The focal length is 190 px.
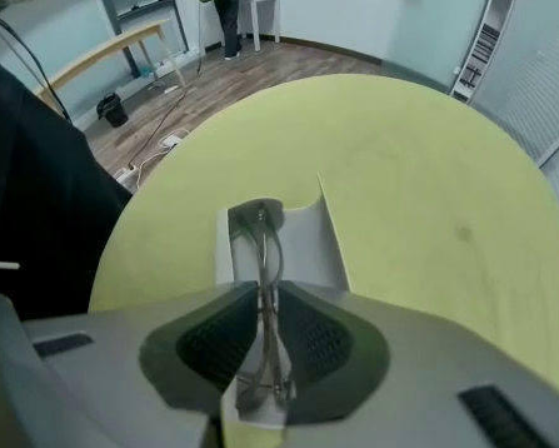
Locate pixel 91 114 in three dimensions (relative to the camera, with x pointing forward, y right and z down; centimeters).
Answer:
(132.3, -216.7, -116.8)

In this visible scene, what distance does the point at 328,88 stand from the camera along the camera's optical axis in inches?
10.91

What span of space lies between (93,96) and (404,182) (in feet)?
9.799

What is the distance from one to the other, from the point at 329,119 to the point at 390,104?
132 mm

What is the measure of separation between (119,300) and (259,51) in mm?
2980

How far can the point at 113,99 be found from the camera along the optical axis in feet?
3.844

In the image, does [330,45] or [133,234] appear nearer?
[133,234]

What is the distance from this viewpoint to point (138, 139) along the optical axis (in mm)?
1223

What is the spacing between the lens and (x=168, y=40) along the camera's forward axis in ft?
5.130

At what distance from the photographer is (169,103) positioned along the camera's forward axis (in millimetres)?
1424

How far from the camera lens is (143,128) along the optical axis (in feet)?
4.198

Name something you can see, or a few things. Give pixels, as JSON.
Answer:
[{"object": "open white glasses case", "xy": [330, 234]}]

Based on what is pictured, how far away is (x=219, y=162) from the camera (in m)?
0.210

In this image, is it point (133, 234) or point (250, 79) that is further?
point (250, 79)

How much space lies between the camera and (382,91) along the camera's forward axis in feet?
0.907

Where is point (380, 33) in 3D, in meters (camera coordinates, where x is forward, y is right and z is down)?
(1.405, 1.285, -2.136)

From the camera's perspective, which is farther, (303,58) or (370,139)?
(303,58)

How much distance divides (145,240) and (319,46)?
3.086m
